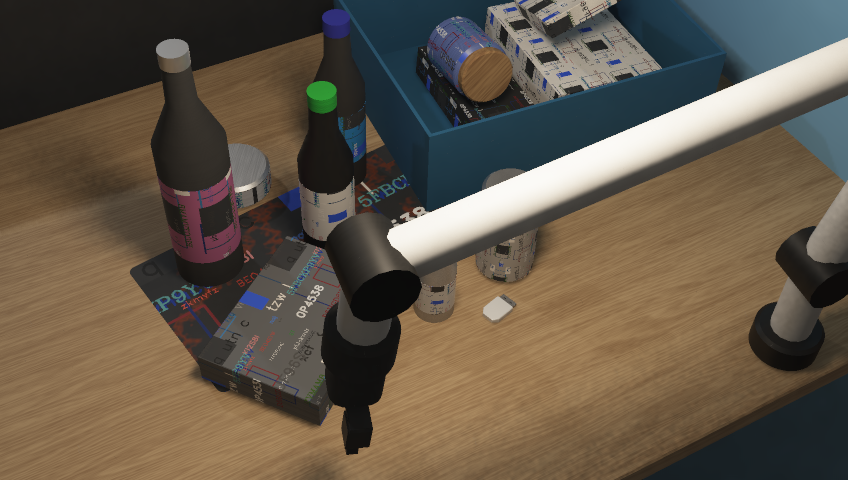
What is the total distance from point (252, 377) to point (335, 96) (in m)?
0.293

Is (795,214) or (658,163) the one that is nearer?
(658,163)

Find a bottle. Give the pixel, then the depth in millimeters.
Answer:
(324, 168), 1125 millimeters

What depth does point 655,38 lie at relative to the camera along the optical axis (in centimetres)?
145.2

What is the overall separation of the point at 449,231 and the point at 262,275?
425 mm

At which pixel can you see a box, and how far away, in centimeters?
(279,334), 111.6 centimeters

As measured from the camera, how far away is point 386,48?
4.873 ft

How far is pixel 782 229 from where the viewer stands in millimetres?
1289

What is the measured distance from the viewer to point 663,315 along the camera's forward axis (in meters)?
1.195

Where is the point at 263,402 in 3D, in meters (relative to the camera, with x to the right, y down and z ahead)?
(-0.164, 0.166, 1.102)

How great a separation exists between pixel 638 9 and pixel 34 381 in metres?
0.905

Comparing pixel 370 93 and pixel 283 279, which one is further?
pixel 370 93

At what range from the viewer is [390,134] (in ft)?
4.385

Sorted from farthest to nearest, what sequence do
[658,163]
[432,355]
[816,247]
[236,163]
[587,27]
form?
[587,27]
[236,163]
[432,355]
[816,247]
[658,163]

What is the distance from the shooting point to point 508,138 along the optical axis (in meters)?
1.262

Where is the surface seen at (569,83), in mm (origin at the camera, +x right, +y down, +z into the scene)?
(182, -196, 1349)

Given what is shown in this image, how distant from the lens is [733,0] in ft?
4.640

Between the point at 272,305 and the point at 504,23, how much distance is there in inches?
20.83

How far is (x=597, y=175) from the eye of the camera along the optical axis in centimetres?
80.8
